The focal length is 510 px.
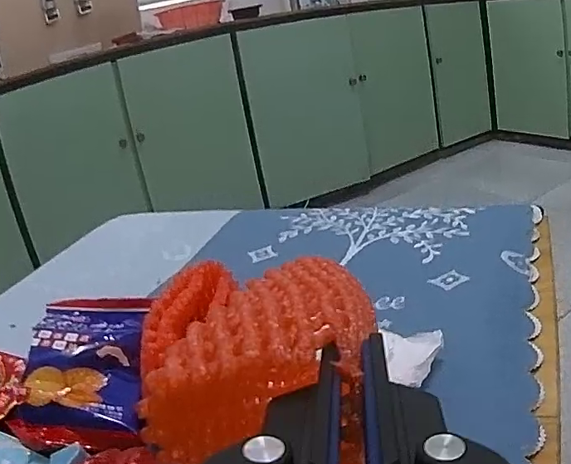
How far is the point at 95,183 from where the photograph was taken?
162.2 cm

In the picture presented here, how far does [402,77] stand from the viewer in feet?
7.025

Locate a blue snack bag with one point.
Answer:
(80, 384)

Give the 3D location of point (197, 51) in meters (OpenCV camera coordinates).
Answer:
(-0.318, -0.619, 1.681)

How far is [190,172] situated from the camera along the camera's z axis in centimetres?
178.3

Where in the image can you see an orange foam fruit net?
[259,351]

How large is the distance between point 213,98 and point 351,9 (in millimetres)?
700

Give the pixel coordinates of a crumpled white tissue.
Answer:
(412,355)

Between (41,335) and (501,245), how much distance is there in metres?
0.361

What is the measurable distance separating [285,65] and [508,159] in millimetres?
1136

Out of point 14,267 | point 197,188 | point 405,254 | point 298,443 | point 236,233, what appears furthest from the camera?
point 197,188

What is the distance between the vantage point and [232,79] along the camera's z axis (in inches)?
69.75

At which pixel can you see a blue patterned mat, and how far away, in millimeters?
(433, 268), 403 millimeters

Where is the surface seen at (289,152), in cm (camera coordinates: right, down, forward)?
(1.2, -30.7, 195.6)

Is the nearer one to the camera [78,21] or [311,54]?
[78,21]

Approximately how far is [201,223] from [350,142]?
1.568 m

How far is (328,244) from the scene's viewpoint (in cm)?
48.7

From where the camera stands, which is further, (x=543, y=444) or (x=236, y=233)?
(x=236, y=233)

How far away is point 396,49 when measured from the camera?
2086 mm

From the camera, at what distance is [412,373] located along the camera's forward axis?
0.886 feet

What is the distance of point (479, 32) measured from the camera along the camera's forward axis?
7.642 ft
